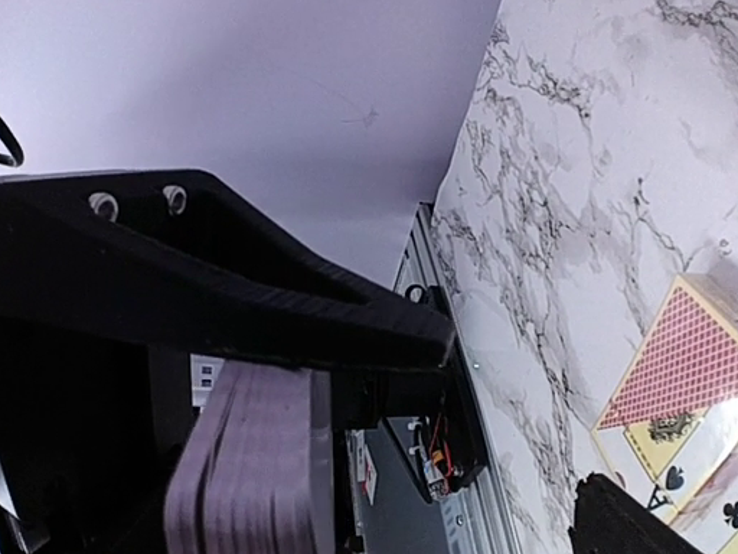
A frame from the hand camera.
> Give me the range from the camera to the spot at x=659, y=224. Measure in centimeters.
It's roughly 20.3 cm from the lens.
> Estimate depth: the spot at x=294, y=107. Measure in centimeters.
48.0 cm.
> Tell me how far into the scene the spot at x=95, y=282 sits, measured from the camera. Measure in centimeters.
The spot at x=95, y=282 sits about 6.6 cm away.
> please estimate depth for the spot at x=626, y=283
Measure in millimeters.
Maybe 225 mm.
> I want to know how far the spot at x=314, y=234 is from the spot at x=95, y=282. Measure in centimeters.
I'd say 54.9 cm.
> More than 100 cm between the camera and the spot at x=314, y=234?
no
